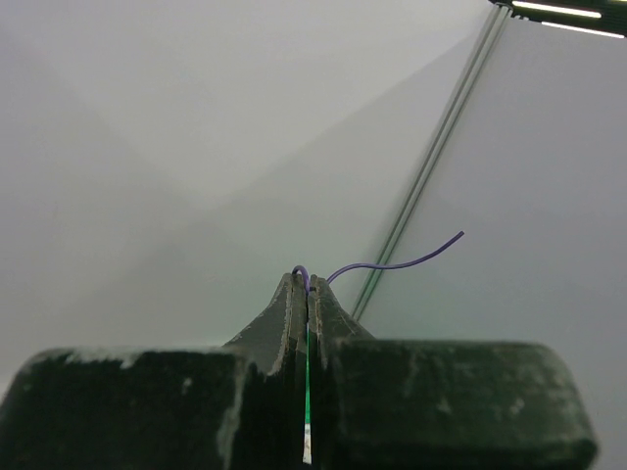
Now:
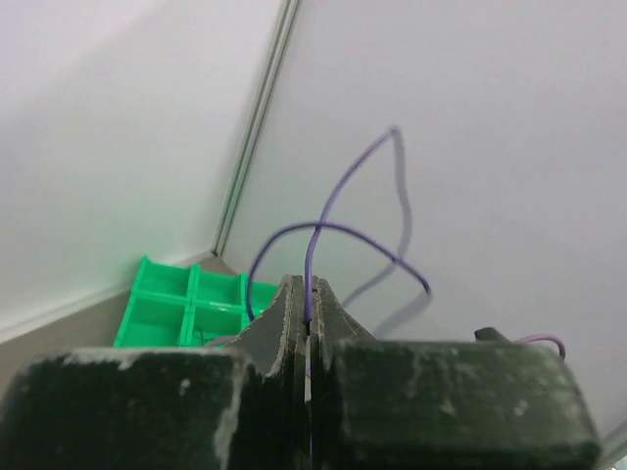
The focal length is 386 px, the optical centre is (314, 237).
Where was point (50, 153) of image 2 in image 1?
[241, 228]
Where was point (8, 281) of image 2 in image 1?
[192, 318]
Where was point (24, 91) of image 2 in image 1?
[235, 185]
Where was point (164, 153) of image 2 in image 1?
[321, 234]
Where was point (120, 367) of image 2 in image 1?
on the gripper
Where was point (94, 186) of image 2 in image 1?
[264, 255]
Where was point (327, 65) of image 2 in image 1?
[479, 170]
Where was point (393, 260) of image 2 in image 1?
hidden
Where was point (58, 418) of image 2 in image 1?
on the gripper
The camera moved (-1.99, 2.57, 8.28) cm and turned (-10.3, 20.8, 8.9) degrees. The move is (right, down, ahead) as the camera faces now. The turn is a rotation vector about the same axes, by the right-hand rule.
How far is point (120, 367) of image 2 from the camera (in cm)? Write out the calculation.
Match in image 1: it moves with the camera, so can't triangulate
Depth by eye: about 3.3 cm
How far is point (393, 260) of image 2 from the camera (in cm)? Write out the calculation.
Match in image 1: hidden, so can't triangulate
Depth by eye: about 87.9 cm
